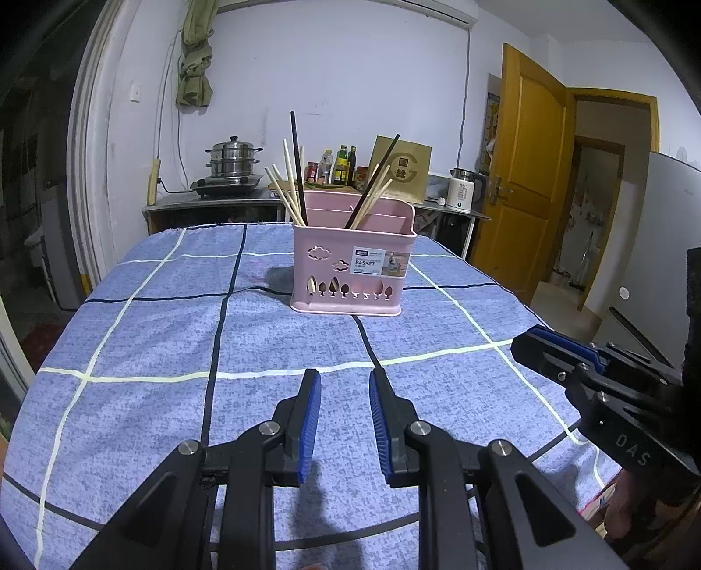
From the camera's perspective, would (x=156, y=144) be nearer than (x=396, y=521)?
No

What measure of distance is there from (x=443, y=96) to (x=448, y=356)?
1866 millimetres

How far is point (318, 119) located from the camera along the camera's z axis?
1339mm

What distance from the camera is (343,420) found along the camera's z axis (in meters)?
0.207

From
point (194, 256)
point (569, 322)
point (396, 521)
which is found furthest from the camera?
point (569, 322)

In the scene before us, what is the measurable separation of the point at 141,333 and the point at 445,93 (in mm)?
2019

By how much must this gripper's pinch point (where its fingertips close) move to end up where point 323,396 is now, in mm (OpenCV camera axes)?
(-20, 44, 97)

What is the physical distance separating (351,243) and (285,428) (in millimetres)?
249

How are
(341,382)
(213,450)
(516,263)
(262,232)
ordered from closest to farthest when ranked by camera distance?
1. (213,450)
2. (341,382)
3. (262,232)
4. (516,263)

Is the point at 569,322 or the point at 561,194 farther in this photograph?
the point at 569,322

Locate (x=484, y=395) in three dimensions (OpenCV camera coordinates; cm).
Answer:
(14.1, 9.0, 24.0)

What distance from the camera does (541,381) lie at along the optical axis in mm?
259

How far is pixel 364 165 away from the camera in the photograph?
153.1 centimetres

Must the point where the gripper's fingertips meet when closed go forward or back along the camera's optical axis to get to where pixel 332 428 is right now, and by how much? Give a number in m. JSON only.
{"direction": "forward", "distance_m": 0.069}

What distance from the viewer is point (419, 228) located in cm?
164.1

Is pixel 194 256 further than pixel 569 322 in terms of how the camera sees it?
No

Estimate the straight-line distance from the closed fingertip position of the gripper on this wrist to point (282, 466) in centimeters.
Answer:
6.9

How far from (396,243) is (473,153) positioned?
5.973 ft

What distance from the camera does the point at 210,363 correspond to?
236 millimetres

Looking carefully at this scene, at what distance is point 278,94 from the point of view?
121.1 centimetres

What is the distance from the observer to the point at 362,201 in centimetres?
31.0

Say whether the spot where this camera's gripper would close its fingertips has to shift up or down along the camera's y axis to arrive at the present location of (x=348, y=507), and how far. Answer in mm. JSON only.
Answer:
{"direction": "down", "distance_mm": 98}

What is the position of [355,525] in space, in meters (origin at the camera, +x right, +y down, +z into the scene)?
(0.005, 0.140, 0.131)

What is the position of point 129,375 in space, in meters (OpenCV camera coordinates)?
(-0.219, 0.069, 0.197)

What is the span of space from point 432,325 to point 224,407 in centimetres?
26.3

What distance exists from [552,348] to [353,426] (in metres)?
0.156

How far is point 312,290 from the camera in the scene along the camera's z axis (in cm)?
32.8
